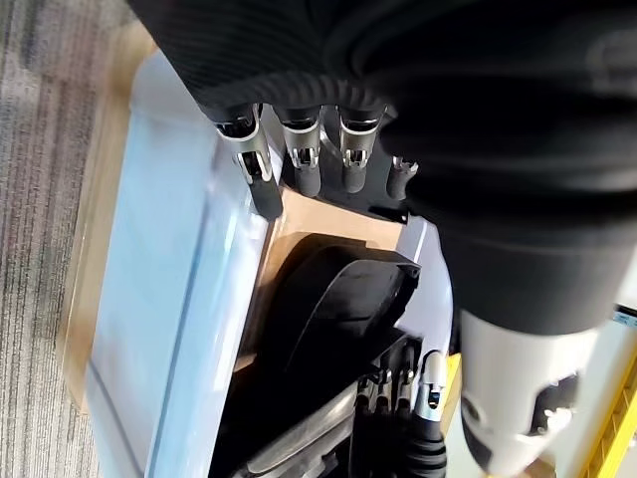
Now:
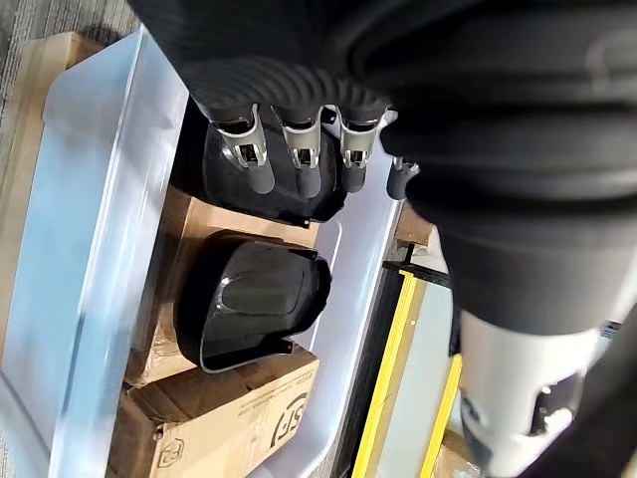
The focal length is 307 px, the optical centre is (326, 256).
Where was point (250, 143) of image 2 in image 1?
on the gripper
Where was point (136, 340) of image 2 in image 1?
hidden
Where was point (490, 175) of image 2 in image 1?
on the gripper
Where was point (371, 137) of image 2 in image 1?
on the gripper
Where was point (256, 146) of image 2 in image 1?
on the gripper
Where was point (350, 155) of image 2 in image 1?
on the gripper
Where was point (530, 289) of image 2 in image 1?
on the gripper
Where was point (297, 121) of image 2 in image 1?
on the gripper
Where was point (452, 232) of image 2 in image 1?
on the gripper
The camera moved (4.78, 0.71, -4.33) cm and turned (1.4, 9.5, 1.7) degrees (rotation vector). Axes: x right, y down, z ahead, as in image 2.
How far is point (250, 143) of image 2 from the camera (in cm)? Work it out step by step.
Match in image 1: it moves with the camera, so can't triangulate
Estimated depth ≈ 13.1 cm
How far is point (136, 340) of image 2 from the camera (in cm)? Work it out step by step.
Match in image 1: hidden, so can't triangulate
Estimated depth ≈ 30.1 cm
